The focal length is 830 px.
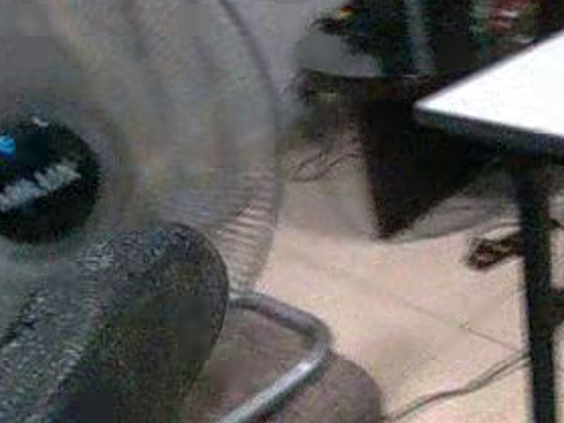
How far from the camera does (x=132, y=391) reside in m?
0.077

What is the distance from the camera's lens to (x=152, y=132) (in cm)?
68.1

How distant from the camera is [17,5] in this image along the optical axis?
645 millimetres

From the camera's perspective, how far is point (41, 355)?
0.071 m

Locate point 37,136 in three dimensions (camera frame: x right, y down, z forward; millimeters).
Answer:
(-174, -54, 631)

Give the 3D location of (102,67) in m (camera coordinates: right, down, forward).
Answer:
(-0.136, -0.111, 0.663)

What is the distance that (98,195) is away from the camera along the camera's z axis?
650 millimetres

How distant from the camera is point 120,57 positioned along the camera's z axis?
0.671 metres

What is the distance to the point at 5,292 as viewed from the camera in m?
0.644

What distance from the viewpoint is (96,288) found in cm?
8.1

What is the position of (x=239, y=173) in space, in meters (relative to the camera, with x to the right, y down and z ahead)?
(-0.035, -0.033, 0.738)

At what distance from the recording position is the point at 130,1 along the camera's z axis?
26.62 inches

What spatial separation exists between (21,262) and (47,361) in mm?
587
